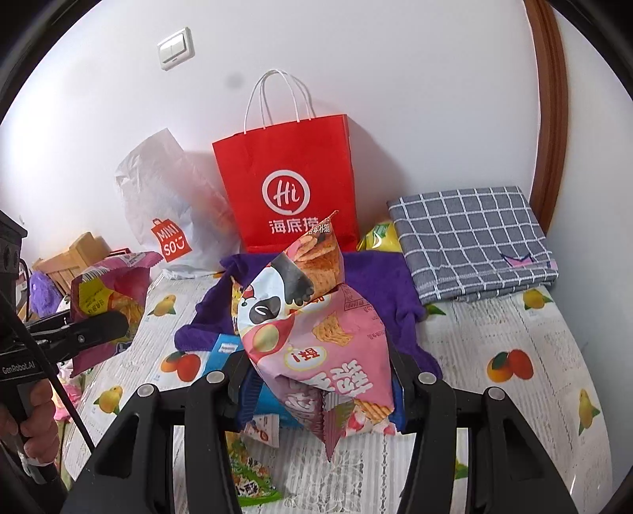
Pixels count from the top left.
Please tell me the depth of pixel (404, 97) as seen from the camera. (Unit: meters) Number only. 0.354
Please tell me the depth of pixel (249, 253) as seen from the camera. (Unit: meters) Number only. 0.485
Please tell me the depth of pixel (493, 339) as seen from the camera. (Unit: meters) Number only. 0.279
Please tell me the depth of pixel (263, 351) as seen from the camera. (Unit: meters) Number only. 0.082
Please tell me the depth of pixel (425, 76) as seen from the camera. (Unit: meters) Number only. 0.317
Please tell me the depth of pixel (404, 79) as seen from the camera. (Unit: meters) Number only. 0.330
